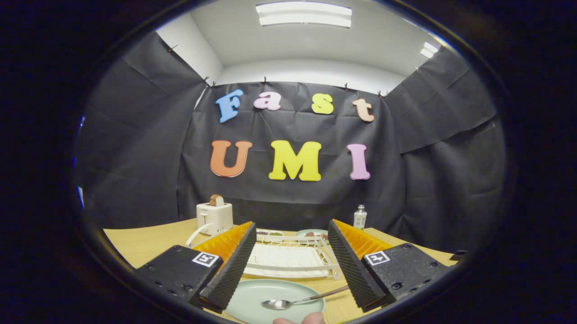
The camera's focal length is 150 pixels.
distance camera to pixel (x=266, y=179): 37.9 inches.
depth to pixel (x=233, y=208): 35.0 inches.
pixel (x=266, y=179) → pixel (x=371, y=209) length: 31.5 inches.
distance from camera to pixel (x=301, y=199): 36.9 inches.
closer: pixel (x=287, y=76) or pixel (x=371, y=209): Pixel (x=371, y=209).
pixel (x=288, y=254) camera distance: 16.6 inches.
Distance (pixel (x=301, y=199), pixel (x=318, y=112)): 31.4 inches.
